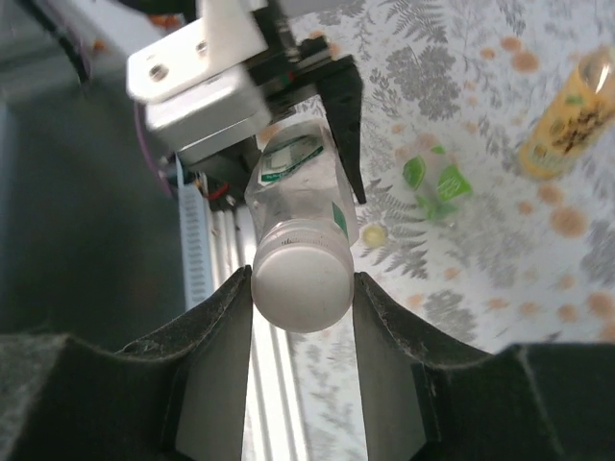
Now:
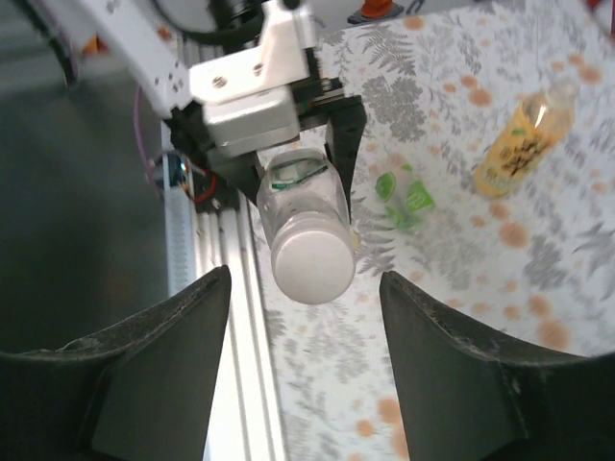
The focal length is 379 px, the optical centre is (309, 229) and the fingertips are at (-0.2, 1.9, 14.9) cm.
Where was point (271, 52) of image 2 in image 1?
[210, 23]
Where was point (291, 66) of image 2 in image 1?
[240, 39]
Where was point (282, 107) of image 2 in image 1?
[239, 94]
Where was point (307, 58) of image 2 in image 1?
[257, 24]
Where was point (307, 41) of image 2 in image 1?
[254, 1]
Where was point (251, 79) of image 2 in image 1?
[195, 63]
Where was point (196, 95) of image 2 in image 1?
[135, 93]
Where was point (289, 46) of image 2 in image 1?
[231, 11]
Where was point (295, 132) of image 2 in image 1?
[265, 120]
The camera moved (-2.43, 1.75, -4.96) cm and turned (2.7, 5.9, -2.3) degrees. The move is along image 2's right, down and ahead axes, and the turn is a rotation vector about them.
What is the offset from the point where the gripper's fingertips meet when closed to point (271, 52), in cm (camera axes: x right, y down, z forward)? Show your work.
In image 1: (210, 23)
Lens distortion: small
With the camera's turn undone = (210, 23) rotated by (-2.7, -5.9, 2.3) degrees = (178, 35)
Parallax in x = 178 − 271 = -93 px
Pixels from centre = 178 − 309 = -131 px
Depth = (focal length × move right − pixels from centre × move ahead) ÷ parallax = (379 × (-2.43) − (-131) × (-4.96)) ÷ (-93) = (-920.97 − 649.76) ÷ (-93) = -1570.73 ÷ (-93) = 16.9 cm
Right of the camera = (x − centre x) × depth ÷ focal length = (271 − 309) × 16.9 ÷ 379 = -1.7 cm
Down from the camera = (y − centre y) × depth ÷ focal length = (52 − 229) × 16.9 ÷ 379 = -7.9 cm
Offset = (right, down, depth) − fingertips = (-1.7, -7.9, 16.9) − (-0.2, 1.9, 14.9) = (-1.5, -9.8, 2.0) cm
Would closing now pinch that exact spot? no
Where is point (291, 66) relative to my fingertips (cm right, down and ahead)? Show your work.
In image 1: (240, 39)
Lens distortion: small
With the camera's turn undone = (240, 39) rotated by (-2.7, -5.9, 2.3) degrees = (208, 53)
Parallax in x = 208 − 291 = -83 px
Pixels from centre = 208 − 309 = -101 px
Depth = (focal length × move right − pixels from centre × move ahead) ÷ parallax = (379 × (-2.43) − (-101) × (-4.96)) ÷ (-83) = (-920.97 − 500.96) ÷ (-83) = -1421.93 ÷ (-83) = 17.1 cm
Right of the camera = (x − centre x) × depth ÷ focal length = (291 − 309) × 17.1 ÷ 379 = -0.8 cm
Down from the camera = (y − centre y) × depth ÷ focal length = (66 − 229) × 17.1 ÷ 379 = -7.4 cm
Offset = (right, down, depth) − fingertips = (-0.8, -7.4, 17.1) − (-0.2, 1.9, 14.9) = (-0.6, -9.3, 2.2) cm
Would closing now pinch that exact spot? no
